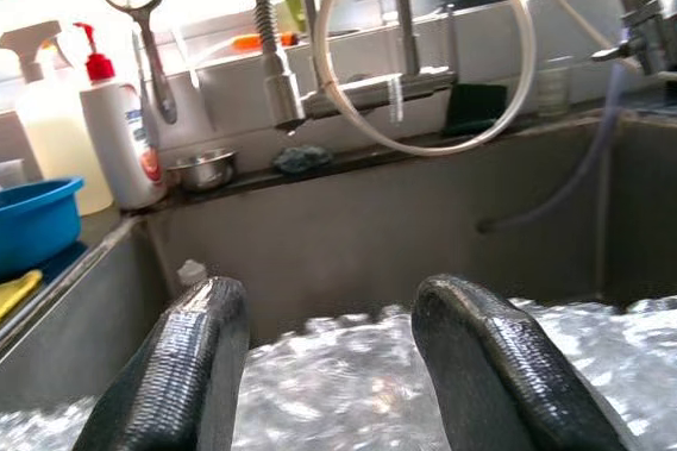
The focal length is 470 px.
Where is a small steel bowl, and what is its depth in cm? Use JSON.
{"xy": [207, 171], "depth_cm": 52.8}
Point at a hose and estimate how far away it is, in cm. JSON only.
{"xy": [348, 113], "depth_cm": 49.2}
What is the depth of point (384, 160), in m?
0.52
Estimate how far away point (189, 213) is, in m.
0.54
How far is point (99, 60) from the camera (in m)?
0.49
